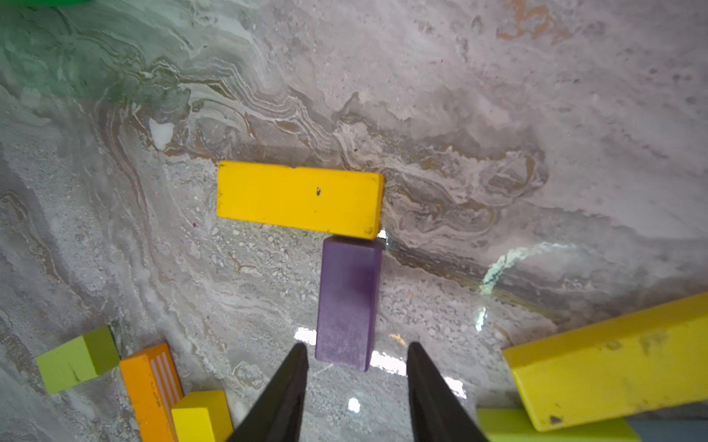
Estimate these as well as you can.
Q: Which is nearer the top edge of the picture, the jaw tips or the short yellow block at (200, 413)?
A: The jaw tips are nearer the top of the picture than the short yellow block at (200, 413).
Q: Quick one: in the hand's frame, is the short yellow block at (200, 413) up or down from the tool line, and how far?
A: The gripper should go 8.3 cm down.
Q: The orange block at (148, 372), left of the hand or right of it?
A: For the orange block at (148, 372), it's left.
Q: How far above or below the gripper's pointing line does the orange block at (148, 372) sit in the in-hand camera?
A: Looks like 7.0 cm down.
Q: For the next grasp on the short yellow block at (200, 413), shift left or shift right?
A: Left for the short yellow block at (200, 413).
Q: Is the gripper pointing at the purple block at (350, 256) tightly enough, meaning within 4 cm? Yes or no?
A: yes
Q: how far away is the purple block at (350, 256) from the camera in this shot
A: Roughly 12.3 cm.
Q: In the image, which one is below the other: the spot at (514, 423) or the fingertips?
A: In the image, the spot at (514, 423) is below the fingertips.
